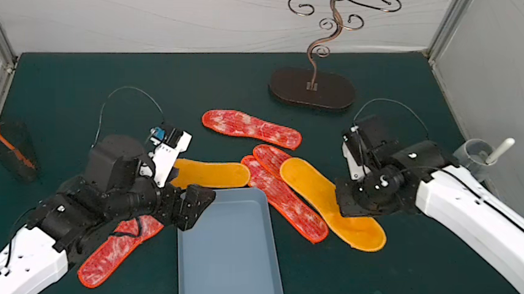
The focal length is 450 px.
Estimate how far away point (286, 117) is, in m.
1.12
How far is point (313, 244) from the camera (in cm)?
90.3
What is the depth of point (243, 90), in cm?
117.6
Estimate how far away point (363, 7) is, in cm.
89.3
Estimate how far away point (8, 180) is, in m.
0.97
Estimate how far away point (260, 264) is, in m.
0.88
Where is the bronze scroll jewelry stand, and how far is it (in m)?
(302, 85), 1.154 m
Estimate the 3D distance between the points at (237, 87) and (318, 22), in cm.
28.7
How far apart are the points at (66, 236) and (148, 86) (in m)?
0.69
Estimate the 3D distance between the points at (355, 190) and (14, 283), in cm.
51.1
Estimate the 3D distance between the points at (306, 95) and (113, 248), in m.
0.60
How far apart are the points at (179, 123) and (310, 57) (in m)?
0.35
